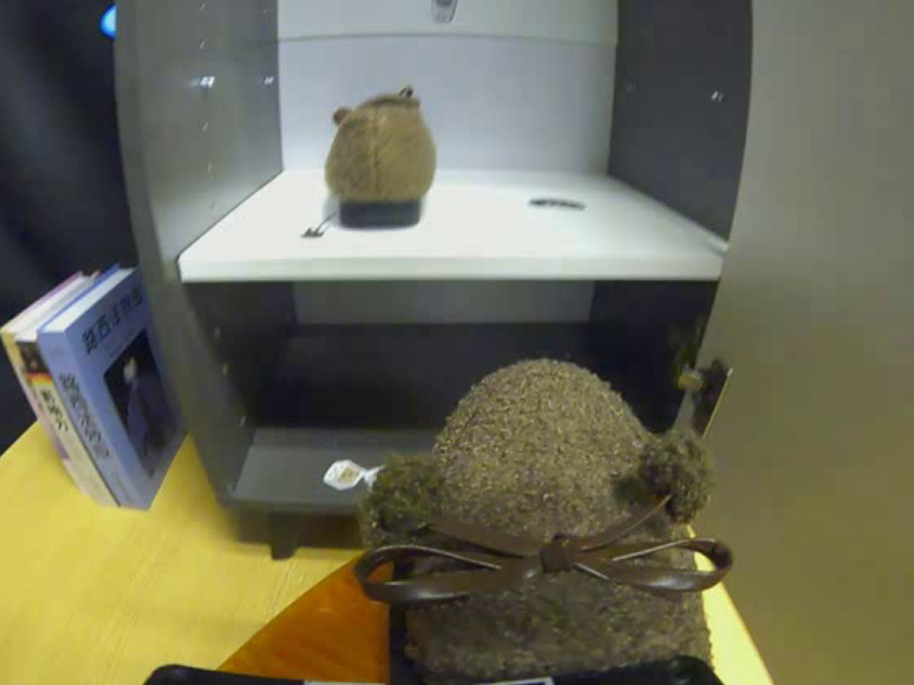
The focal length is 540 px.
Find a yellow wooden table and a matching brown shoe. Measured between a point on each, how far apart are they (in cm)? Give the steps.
Yellow wooden table: pixel (58, 610), depth ≈ 33.1 cm
Matching brown shoe: pixel (379, 159), depth ≈ 31.2 cm
Offset across the image ≈ 52.4 cm
Depth offset = 33.1 - 31.2 = 1.9 cm
Straight-line distance = √(offset across the image² + depth offset²) = √(52.4² + 1.9²) = 52.4 cm
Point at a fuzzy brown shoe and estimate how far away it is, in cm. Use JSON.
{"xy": [539, 528], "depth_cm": 11.2}
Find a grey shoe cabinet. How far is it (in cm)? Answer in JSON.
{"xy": [189, 120], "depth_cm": 28.9}
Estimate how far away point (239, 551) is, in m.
0.442
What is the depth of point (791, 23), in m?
0.200
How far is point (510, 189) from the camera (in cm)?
43.7
